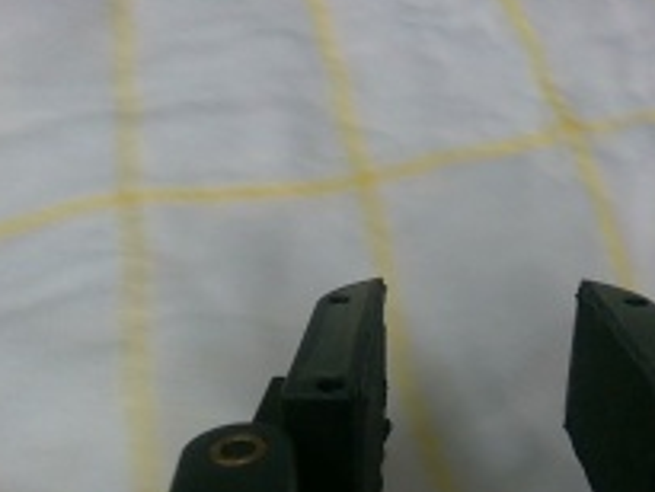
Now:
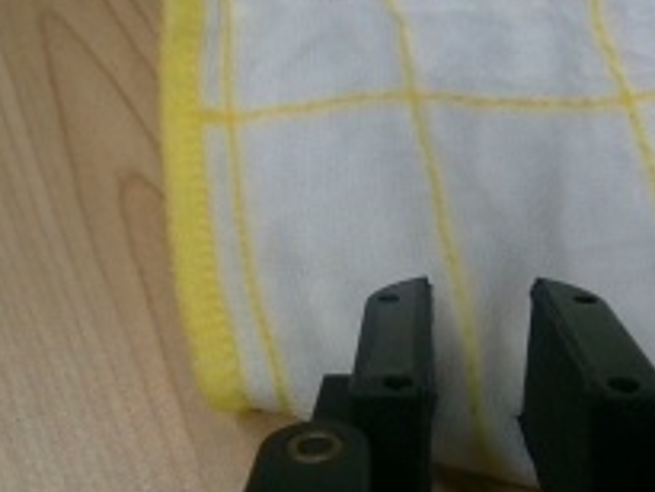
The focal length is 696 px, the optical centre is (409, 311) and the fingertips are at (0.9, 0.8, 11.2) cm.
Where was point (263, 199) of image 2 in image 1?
out of view
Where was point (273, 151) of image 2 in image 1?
out of view
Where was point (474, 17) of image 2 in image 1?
[206, 108]
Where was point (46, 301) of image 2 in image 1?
out of view
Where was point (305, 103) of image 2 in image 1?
[22, 215]
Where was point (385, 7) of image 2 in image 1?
[113, 108]
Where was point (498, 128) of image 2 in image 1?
[220, 221]
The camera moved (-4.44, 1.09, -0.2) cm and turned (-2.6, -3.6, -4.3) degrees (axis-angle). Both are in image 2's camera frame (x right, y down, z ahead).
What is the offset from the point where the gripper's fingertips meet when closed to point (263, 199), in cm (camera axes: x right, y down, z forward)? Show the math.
Same point in image 1: out of view, so can't triangulate
Depth by eye ≈ 13.1 cm
Right of the camera = (x - centre x) · depth / focal length = (263 - 409) · 13.1 / 696 = -2.7 cm
Down from the camera = (y - centre y) · depth / focal length = (199 - 311) · 13.1 / 696 = -2.1 cm
Offset = (right, down, depth) - fingertips = (-2.7, -2.1, 13.1) - (0.9, 0.8, 11.2) = (-3.6, -2.9, 1.9) cm
Would closing now pinch that exact spot? no
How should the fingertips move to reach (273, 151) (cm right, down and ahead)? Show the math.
Same point in image 1: out of view, so can't triangulate
Depth by eye ≈ 13.5 cm
Right of the camera = (x - centre x) · depth / focal length = (273 - 409) · 13.5 / 696 = -2.6 cm
Down from the camera = (y - centre y) · depth / focal length = (151 - 311) · 13.5 / 696 = -3.1 cm
Offset = (right, down, depth) - fingertips = (-2.6, -3.1, 13.5) - (0.9, 0.8, 11.2) = (-3.5, -3.9, 2.3) cm
Would closing now pinch that exact spot? no
